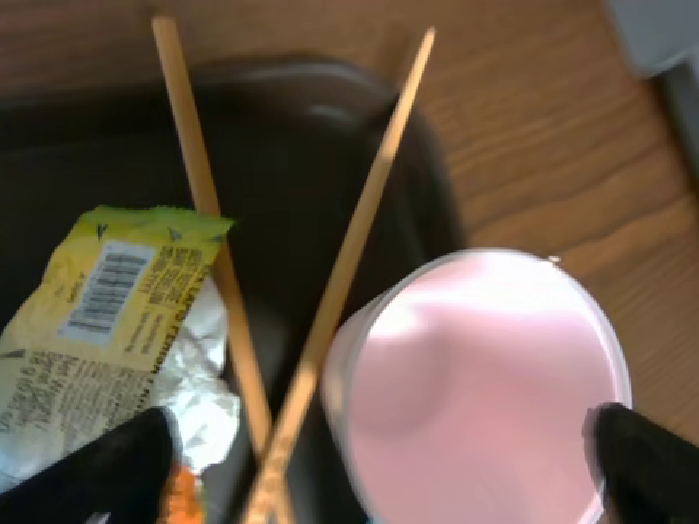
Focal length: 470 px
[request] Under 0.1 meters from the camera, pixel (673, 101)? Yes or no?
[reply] no
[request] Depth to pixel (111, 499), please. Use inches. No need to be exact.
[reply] It's 3 inches away.
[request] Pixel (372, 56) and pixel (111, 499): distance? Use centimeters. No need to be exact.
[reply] About 19 centimeters apart.
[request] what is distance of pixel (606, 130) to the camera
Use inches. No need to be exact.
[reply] 9 inches or so.
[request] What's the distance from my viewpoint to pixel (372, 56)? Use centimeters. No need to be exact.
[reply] The camera is 21 centimeters from pixel (372, 56).
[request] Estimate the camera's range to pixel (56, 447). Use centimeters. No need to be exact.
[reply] Pixel (56, 447) sits about 12 centimeters away.
